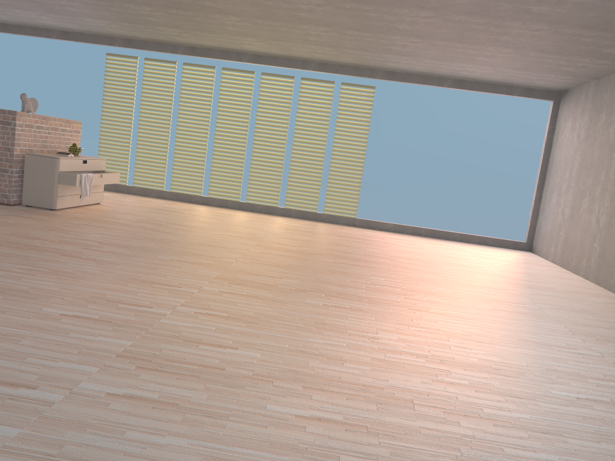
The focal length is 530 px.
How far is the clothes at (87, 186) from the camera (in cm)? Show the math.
Opposite edges: (87, 173), (87, 200)
Real size: about 32.0 cm
Size in pixels = 200 - 173 = 27 px
Depth = focal length * real size / size in pixels = 530 * 32.0 / 27 = 628.1 cm
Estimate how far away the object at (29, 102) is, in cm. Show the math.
Opposite edges: (25, 93), (25, 112)
Real size: about 22.2 cm
Size in pixels = 112 - 93 = 19 px
Depth = focal length * real size / size in pixels = 530 * 22.2 / 19 = 619.3 cm
